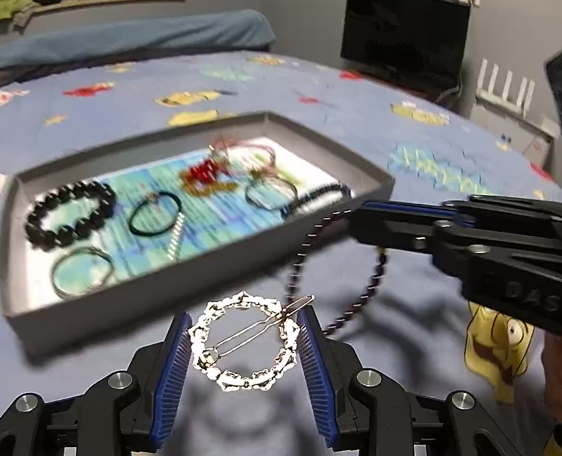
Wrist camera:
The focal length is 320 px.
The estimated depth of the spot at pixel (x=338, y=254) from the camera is 9 inches.
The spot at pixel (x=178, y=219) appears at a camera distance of 10 inches.
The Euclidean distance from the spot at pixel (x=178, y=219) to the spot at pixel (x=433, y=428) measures 9 inches.
